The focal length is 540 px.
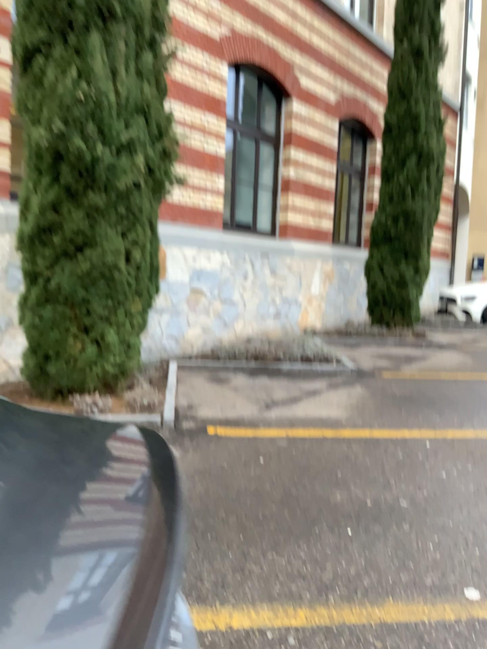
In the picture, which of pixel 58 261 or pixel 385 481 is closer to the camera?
pixel 385 481

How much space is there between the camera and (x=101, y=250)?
14.2 ft

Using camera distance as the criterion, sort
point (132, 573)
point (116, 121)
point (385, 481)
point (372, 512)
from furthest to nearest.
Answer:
point (116, 121) > point (385, 481) > point (372, 512) > point (132, 573)

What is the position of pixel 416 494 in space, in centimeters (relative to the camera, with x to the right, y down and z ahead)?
(103, 105, 321)

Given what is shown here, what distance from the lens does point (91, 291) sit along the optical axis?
14.4 ft

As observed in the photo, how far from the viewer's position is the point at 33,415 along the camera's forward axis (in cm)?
117

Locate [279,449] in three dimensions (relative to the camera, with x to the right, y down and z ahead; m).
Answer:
(0.26, 0.94, 3.91)

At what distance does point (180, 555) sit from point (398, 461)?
10.6ft

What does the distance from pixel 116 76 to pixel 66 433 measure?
3833 mm

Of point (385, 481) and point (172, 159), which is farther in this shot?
point (172, 159)

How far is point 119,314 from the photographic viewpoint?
4.59m

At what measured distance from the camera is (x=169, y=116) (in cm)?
468

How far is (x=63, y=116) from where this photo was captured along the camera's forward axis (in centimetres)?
413

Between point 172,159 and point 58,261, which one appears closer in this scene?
point 58,261

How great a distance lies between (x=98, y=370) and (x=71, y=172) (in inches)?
63.1

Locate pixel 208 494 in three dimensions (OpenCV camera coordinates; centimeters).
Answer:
(-20, 102, 313)

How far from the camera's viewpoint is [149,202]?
462cm

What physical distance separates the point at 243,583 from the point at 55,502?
1750mm

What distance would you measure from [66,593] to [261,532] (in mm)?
2248

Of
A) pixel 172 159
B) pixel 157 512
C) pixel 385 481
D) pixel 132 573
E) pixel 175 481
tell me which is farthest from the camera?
pixel 172 159

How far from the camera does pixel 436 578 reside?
240cm

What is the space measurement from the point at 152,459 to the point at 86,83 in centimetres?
382

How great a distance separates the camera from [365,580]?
7.75 feet
